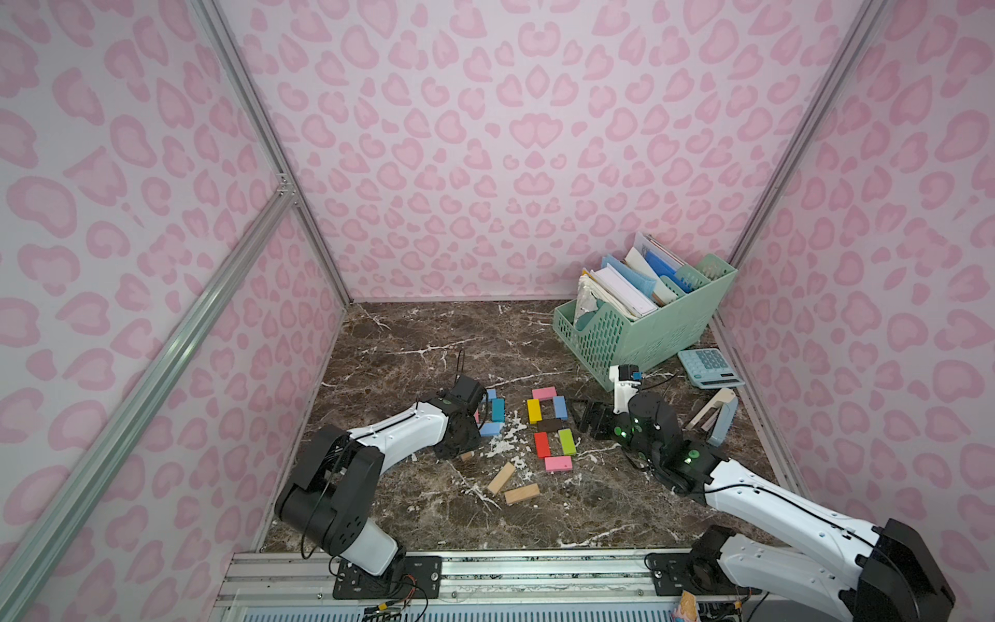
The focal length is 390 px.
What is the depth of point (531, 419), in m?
0.965
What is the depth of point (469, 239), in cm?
111.5
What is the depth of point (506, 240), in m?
1.124
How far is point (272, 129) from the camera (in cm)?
86.2
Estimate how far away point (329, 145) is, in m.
0.907
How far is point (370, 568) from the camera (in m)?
0.606
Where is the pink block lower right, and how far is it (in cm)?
(555, 464), 88.8 cm
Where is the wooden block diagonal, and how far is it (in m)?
(495, 485), 0.859 m
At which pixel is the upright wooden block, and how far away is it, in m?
(526, 491), 0.844 m
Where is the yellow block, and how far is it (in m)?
(534, 405), 0.986 m
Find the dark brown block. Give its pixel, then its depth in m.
(545, 425), 0.949 m
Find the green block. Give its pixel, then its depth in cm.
(566, 436), 92.3 cm
